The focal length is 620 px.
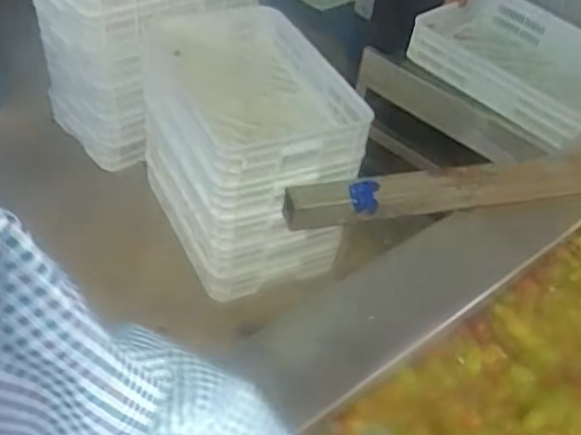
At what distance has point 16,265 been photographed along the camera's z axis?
0.771 feet

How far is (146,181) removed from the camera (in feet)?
6.893

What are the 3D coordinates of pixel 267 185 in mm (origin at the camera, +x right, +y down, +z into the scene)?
(-56, -69, 1496)

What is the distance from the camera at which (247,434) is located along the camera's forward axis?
41.1 cm

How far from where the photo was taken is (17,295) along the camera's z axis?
0.799 ft

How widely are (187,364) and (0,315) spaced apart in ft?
0.581

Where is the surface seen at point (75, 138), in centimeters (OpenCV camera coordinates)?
(-74.8, -26.3, 219.0)

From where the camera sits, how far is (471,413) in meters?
0.655

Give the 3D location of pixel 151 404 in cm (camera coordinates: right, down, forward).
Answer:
(-7.8, 10.5, 33.2)

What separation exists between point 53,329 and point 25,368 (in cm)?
3.0

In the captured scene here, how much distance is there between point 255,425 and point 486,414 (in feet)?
1.113

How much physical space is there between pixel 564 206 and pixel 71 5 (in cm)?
152.6

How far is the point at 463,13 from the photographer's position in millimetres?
1888

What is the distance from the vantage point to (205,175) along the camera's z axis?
1.541 metres

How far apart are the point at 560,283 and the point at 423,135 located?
43.41 inches

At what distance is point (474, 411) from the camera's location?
0.656 m

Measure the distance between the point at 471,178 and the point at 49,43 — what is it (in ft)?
5.491

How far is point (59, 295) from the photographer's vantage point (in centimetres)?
24.9
